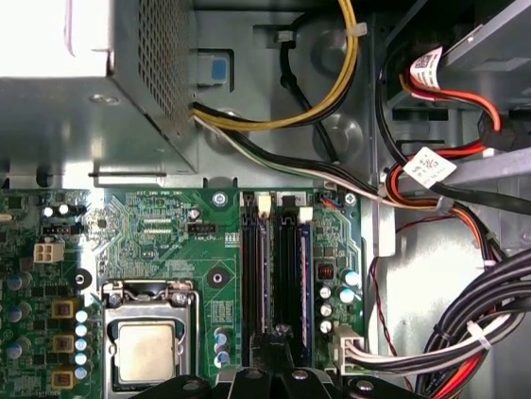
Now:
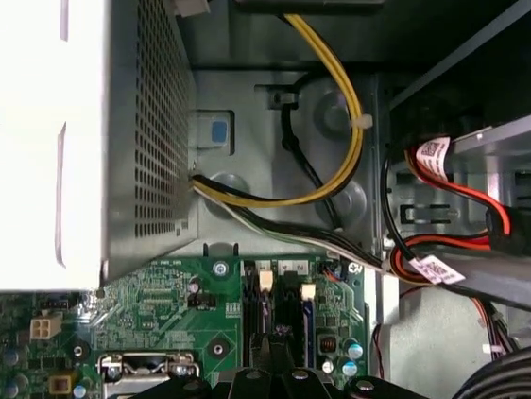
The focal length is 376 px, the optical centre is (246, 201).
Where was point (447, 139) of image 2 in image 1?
[439, 49]
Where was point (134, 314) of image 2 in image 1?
[135, 243]
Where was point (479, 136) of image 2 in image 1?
[470, 39]
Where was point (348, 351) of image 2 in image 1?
[345, 279]
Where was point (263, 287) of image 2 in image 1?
[261, 211]
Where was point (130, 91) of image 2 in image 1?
out of view
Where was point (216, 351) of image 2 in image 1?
[216, 280]
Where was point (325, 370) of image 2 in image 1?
[322, 298]
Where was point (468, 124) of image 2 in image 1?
[459, 31]
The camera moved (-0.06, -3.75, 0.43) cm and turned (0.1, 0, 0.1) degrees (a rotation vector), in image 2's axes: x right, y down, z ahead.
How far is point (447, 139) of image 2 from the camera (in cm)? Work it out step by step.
Match in image 1: (439, 49)
Lens distortion: small
With the camera's turn undone = (439, 49) rotated by (-0.1, 0, -0.1) degrees = (439, 49)
Shift in y = 49 − 139 = -90 px
Pixels from centre = 49 − 201 = -152 px
Depth = (focal length × move down − pixels from centre × move ahead) / shift = (376 × (-3.75) − (-152) × 0.43) / (-90) = (-1410 − (-65.36)) / (-90) = -1344.64 / (-90) = 14.9 cm
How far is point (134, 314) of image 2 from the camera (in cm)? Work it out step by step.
Match in image 1: (135, 243)
Lens distortion: small
With the camera's turn undone = (135, 243) rotated by (-0.1, 0, -0.1) degrees = (135, 244)
Shift in y = 244 − 314 = -70 px
Pixels from centre = 244 − 201 = 43 px
Depth = (focal length × move down − pixels from centre × move ahead) / shift = (376 × (-3.75) − 43 × 0.43) / (-70) = (-1410 − 18.49) / (-70) = -1428.49 / (-70) = 20.4 cm
